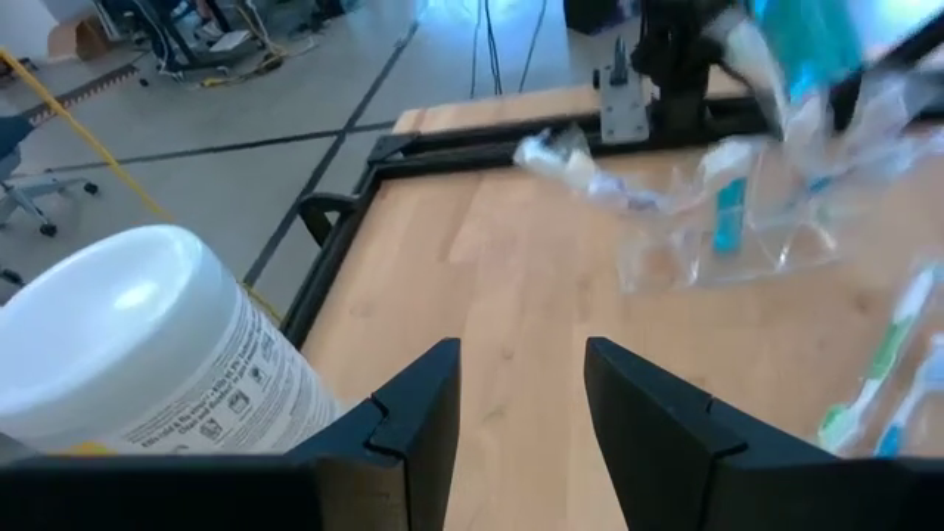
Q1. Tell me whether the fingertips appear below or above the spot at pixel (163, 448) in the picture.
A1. above

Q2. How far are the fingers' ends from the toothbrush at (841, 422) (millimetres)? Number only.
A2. 284

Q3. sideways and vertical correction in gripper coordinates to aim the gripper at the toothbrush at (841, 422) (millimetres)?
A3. 210 right / 128 down

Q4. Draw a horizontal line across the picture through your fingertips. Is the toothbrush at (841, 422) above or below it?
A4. below

